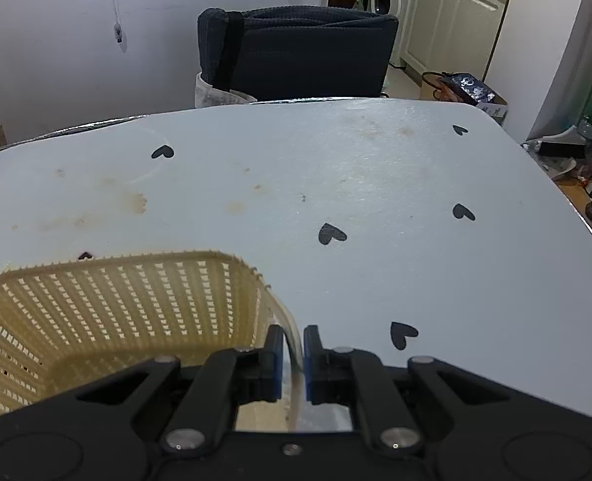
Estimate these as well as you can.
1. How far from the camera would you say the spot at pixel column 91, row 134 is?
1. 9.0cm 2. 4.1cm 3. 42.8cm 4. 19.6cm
3
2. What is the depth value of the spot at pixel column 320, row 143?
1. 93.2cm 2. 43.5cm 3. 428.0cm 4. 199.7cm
2
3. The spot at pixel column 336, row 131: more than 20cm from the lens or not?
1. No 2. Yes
2
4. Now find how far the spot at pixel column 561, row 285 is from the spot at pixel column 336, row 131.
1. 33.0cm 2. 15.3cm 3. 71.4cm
1
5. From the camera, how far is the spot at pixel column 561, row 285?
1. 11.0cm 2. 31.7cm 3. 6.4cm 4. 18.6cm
2
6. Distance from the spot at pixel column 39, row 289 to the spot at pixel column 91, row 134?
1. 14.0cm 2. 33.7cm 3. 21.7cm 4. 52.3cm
2
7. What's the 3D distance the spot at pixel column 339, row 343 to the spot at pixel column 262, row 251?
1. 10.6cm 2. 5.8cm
1
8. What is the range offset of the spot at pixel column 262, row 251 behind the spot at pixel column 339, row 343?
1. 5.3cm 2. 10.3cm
1
